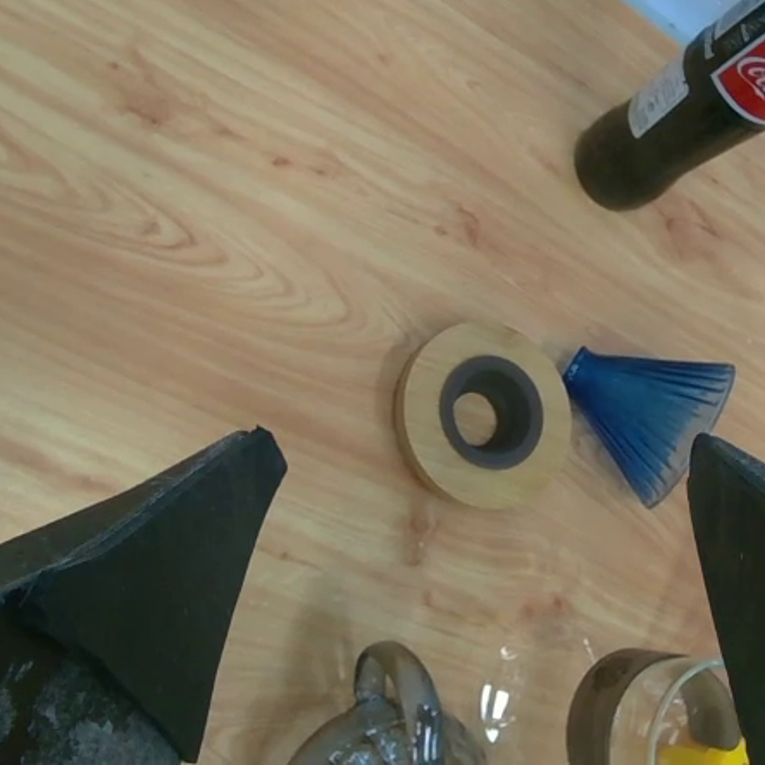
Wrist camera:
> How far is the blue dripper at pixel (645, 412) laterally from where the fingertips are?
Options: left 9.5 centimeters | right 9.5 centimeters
right 9.5 centimeters
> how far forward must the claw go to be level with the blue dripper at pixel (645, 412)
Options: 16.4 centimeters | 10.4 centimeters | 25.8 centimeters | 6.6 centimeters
16.4 centimeters
